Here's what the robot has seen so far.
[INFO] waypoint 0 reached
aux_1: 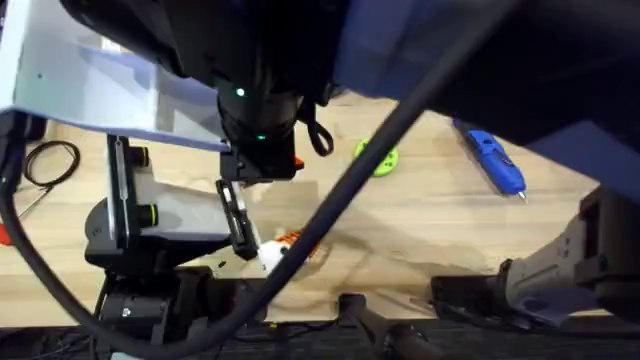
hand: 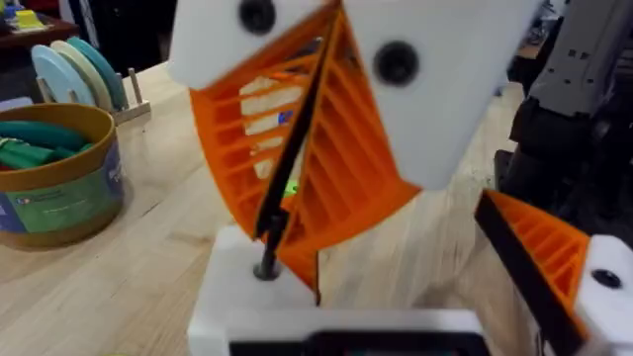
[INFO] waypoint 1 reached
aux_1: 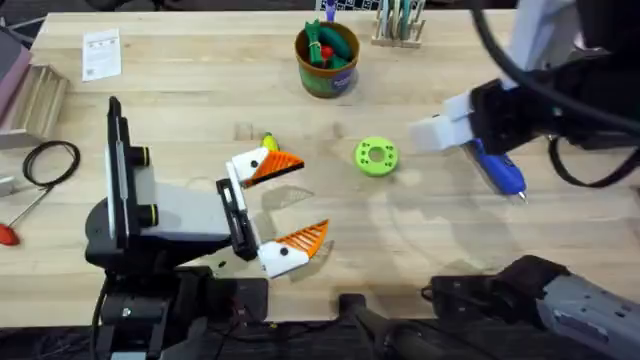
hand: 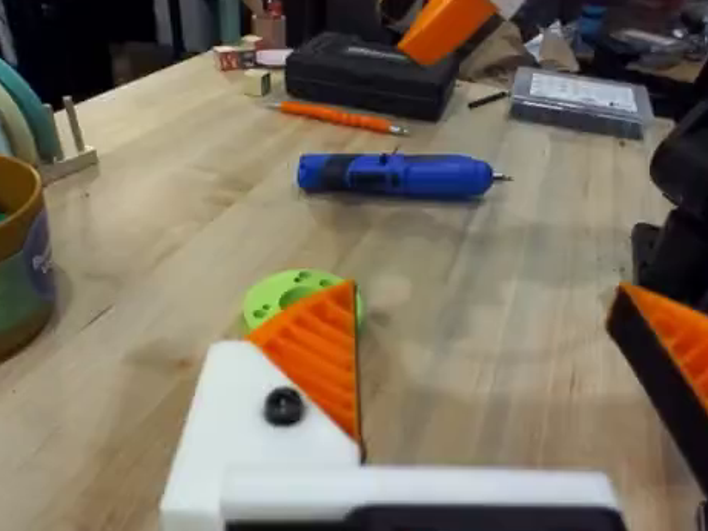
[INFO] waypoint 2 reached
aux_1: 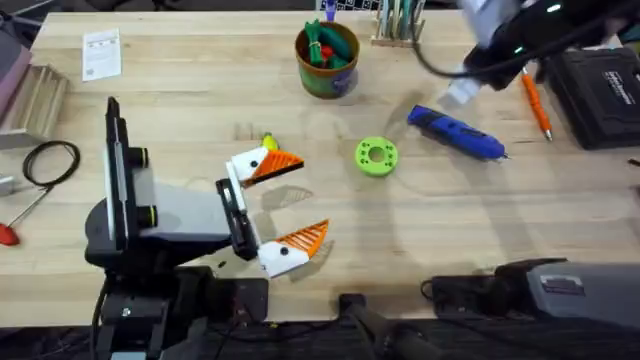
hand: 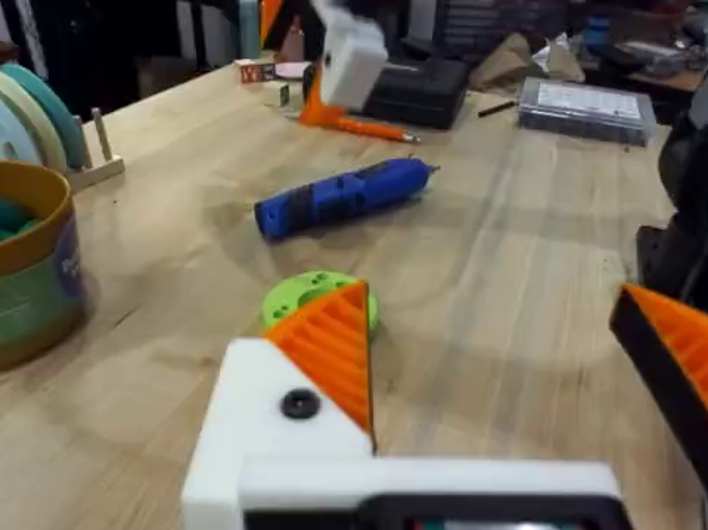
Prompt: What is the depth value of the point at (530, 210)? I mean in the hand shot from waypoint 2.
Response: 59.7 centimeters

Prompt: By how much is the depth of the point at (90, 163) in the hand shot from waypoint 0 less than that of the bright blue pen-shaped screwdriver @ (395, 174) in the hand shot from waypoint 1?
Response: 23.6 centimeters

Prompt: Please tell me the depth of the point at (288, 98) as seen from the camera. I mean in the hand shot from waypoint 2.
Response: 84.2 centimeters

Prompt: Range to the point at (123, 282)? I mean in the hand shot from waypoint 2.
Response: 45.6 centimeters

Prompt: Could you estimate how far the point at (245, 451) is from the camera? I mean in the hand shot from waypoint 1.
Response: 11.9 centimeters

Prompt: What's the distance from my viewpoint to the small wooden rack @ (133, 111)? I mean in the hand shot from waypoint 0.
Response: 58.6 centimeters

